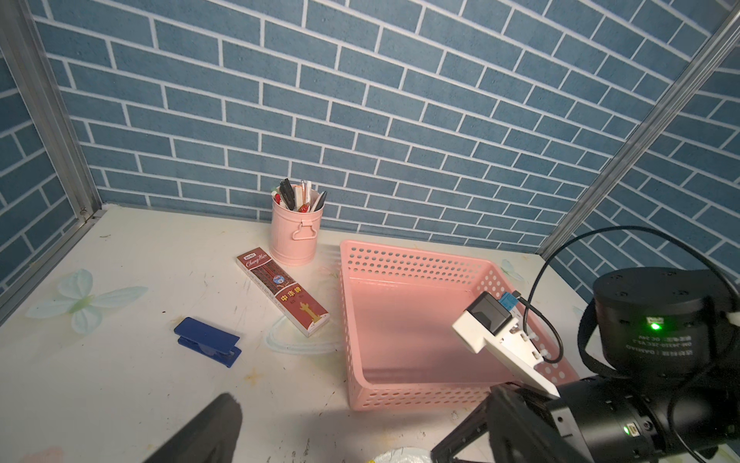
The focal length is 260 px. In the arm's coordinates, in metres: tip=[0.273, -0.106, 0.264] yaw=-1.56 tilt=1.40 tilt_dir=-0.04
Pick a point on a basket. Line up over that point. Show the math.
Basket: at (416, 257)
Going straight down, the gripper lands: below the image
Error right in the image ≈ 0.166 m
Error up in the image ≈ 0.347 m
Image right, in the arm's axes = (cos(yaw), sin(yaw)) = (cos(-1.56), sin(-1.56)) = (0.011, -1.000)
Image up, in the arm's axes = (-sin(yaw), cos(yaw)) = (1.000, 0.011)
Move = error right × image right + error up × image up = 0.166 × (0.011, -1.000) + 0.347 × (1.000, 0.011) = (0.349, -0.162) m
New position = tip + move = (0.273, -0.106) + (0.349, -0.162) = (0.622, -0.268) m
Distance to move = √(0.349² + (-0.162)²) = 0.385 m
Already lined up (within 0.02 m)? 0.385 ≥ 0.02, so no
